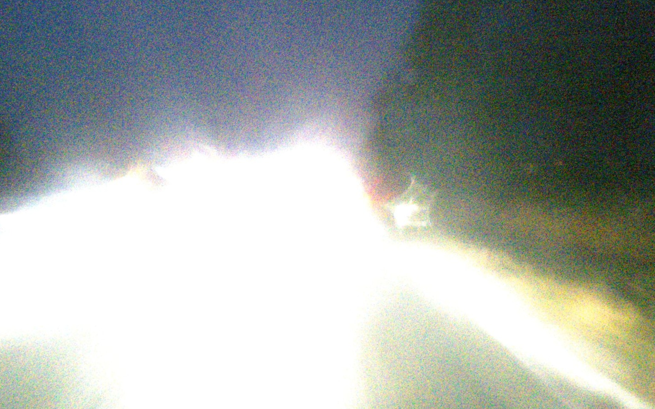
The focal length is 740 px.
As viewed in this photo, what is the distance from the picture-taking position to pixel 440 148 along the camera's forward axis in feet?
178

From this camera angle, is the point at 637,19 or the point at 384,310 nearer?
the point at 384,310

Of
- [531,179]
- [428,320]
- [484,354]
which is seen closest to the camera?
[484,354]

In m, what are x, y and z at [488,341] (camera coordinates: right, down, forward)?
(1.62, 1.31, 7.37)

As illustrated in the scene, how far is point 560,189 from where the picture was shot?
24.2 meters

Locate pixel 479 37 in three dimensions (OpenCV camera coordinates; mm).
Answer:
(7692, -8038, 37023)

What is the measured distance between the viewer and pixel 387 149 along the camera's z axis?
2696 inches

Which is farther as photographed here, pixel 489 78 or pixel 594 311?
pixel 489 78

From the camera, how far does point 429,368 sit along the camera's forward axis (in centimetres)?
638

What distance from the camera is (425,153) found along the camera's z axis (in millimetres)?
55079

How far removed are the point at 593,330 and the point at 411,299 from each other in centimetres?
381

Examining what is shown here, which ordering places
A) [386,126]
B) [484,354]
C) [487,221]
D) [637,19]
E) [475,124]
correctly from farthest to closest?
[386,126], [475,124], [487,221], [637,19], [484,354]

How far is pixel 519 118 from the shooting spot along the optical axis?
118 feet

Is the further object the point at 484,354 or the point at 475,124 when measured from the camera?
the point at 475,124

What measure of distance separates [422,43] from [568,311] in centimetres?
2947

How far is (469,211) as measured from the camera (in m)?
36.5

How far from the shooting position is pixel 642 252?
1617 cm

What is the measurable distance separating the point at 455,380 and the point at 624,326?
1901mm

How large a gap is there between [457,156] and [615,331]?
47.8 m

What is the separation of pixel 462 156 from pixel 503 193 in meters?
23.6

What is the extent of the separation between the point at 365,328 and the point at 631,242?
12.1m

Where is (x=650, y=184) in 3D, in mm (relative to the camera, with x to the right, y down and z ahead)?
(7511, -447, 16943)

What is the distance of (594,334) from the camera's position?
22.0 ft
